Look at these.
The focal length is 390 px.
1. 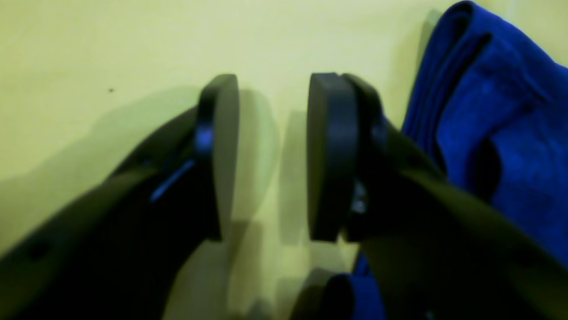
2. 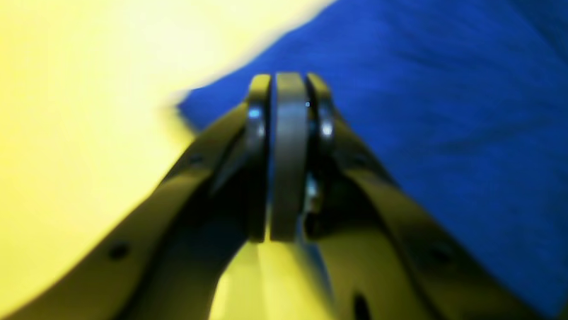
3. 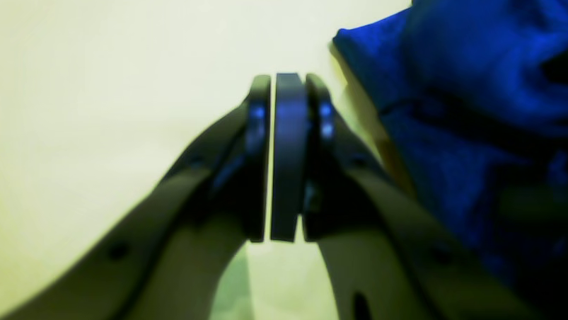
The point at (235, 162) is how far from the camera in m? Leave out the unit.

0.087

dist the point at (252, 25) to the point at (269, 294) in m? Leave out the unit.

0.129

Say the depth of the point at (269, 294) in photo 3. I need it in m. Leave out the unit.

0.187

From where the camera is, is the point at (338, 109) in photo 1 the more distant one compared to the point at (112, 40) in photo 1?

no

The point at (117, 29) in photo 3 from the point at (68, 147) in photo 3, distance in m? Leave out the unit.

0.056

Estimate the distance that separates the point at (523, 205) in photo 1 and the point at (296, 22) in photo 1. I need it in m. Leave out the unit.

0.107

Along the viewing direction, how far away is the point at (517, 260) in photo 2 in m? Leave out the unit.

0.203

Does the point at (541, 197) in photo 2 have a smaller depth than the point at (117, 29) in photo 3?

no

